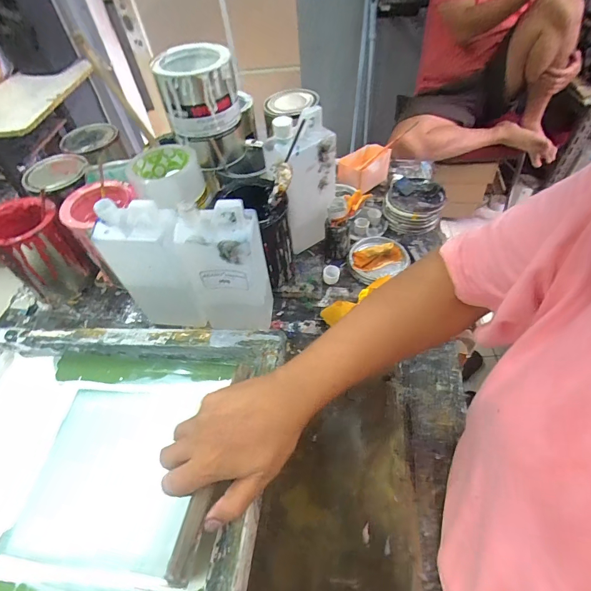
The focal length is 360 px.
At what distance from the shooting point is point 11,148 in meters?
1.375

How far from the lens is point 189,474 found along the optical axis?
312 millimetres

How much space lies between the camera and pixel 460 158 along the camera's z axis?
1.588m

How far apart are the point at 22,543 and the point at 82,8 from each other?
1.982 metres

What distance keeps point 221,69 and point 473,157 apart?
1.455 meters

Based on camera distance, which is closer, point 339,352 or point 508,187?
point 339,352

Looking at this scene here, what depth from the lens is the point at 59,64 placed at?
1539 millimetres

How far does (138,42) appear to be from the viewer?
1697 millimetres

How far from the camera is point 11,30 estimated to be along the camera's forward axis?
138.8 cm

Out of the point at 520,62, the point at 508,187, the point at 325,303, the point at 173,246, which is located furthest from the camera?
the point at 508,187

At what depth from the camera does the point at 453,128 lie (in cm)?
140.8

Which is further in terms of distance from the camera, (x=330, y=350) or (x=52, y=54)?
(x=52, y=54)

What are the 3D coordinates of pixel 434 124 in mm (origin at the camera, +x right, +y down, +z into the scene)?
(522, -643, 1369)

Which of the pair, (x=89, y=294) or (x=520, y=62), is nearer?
(x=89, y=294)

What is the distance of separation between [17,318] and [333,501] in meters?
0.591

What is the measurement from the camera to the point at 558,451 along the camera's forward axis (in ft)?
0.726

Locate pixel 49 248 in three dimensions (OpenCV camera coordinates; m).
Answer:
(-0.378, -0.072, 0.561)

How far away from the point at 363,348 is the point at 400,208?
394 mm

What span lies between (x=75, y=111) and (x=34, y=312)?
4.620 ft

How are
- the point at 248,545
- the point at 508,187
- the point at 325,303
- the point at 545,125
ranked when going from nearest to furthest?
the point at 248,545 → the point at 325,303 → the point at 545,125 → the point at 508,187

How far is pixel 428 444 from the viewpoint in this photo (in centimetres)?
45.0

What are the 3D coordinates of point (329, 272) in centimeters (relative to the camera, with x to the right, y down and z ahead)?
(5.8, -4.0, 62.5)

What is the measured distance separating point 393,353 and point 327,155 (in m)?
0.317
